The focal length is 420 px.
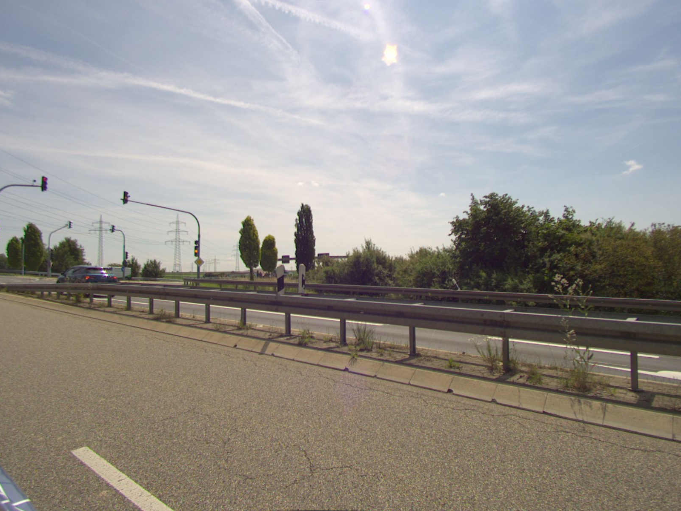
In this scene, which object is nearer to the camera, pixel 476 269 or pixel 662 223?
pixel 662 223

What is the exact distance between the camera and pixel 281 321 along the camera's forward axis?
12.0 m

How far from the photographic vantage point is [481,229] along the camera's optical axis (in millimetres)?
22174

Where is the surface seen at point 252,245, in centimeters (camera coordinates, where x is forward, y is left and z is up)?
(3518, 736, 77)

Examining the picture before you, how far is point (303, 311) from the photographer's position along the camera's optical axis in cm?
721

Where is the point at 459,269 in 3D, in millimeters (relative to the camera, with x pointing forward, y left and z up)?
(21255, -5874, -655)

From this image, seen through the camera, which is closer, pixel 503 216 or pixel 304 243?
pixel 503 216

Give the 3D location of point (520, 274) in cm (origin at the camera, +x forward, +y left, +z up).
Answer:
(1925, -798, -79)

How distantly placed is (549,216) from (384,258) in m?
13.6

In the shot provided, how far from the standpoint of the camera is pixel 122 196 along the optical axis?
29.2 m

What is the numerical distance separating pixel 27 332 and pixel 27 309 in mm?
5890

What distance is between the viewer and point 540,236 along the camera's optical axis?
20591mm

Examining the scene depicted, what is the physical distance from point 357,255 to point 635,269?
712 inches

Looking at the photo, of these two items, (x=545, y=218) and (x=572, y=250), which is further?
(x=545, y=218)

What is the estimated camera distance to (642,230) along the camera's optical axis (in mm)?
18627

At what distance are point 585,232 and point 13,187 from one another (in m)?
30.8

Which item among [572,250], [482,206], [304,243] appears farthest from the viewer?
[304,243]

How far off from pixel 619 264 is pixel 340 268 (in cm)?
1932

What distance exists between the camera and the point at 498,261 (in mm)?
22869

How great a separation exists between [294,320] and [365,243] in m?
24.9

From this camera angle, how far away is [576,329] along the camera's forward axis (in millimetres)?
4676

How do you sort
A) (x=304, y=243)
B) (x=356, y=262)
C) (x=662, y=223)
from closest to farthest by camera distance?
(x=662, y=223) → (x=356, y=262) → (x=304, y=243)

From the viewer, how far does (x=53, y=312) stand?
41.7 ft
